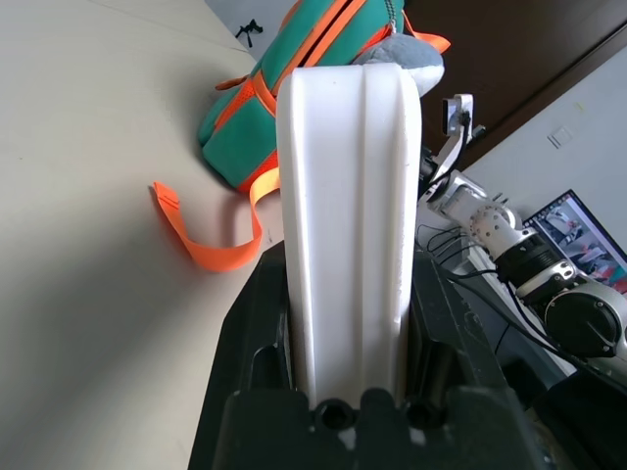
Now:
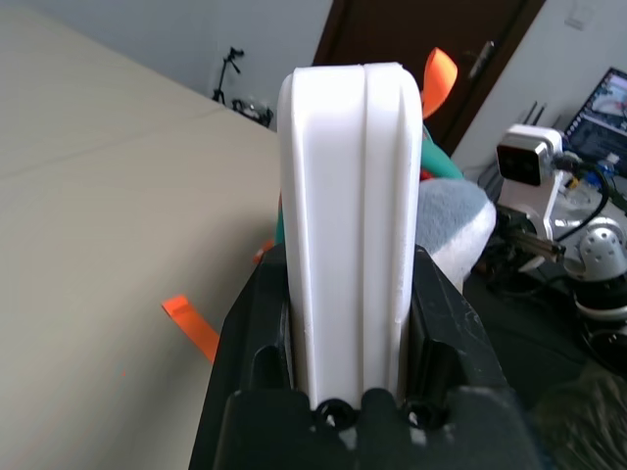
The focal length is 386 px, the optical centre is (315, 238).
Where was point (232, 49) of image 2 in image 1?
[253, 22]
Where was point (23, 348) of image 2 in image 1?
out of view
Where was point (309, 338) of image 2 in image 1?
moved
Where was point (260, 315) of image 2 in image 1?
on the gripper
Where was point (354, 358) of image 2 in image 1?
moved
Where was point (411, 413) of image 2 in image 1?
on the gripper
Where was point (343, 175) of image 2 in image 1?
moved
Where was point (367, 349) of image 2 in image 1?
moved
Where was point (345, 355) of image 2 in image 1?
moved
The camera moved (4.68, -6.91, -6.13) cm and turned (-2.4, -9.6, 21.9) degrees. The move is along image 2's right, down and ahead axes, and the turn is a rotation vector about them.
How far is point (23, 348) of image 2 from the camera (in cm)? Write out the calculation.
In image 1: out of view, so can't triangulate
Estimated depth ≈ 30.3 cm
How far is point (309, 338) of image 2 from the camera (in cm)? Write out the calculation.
In image 1: it moved, so can't triangulate
Estimated depth ≈ 9.0 cm
